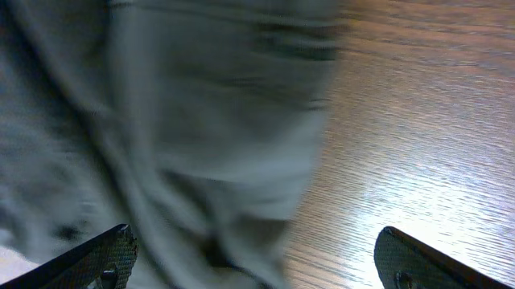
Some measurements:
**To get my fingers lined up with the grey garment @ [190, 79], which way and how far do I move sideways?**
4.0 cm to the left

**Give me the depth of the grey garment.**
15.8 cm

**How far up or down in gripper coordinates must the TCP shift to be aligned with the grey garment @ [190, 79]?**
4.1 cm up

